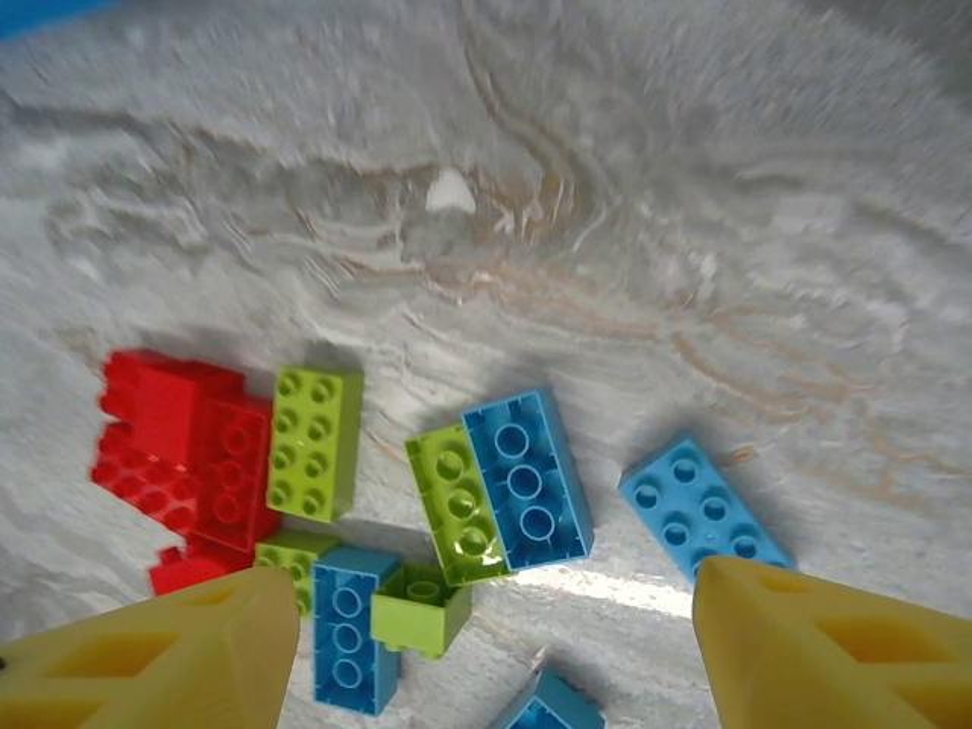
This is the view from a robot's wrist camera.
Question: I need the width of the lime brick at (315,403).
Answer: 3.6 centimeters

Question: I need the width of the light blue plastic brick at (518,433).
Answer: 3.4 centimeters

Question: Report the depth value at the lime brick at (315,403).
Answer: 24.2 centimeters

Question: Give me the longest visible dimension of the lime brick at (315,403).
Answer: 6.3 centimeters

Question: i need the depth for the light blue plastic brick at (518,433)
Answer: 22.8 centimeters

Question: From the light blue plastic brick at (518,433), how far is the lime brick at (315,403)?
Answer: 8.4 centimeters

